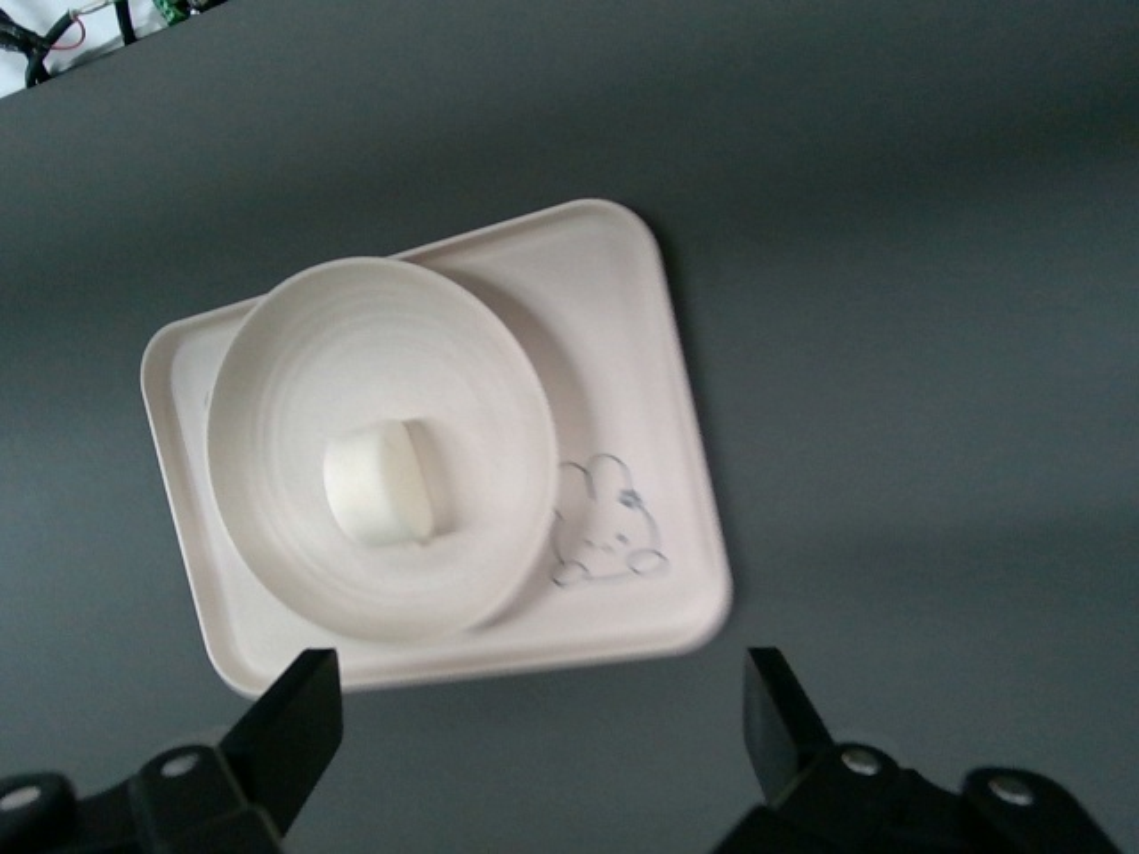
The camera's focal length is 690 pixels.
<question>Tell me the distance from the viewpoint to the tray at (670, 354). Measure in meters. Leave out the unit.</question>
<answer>0.321</answer>
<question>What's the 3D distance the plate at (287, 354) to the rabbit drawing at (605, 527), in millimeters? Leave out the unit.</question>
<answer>186</answer>
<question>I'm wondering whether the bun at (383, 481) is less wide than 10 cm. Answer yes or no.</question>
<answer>yes</answer>
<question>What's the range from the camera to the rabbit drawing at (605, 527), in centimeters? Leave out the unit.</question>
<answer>34.0</answer>
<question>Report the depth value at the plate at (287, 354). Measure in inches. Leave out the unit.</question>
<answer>14.0</answer>
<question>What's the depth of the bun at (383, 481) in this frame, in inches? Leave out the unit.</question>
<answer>12.7</answer>
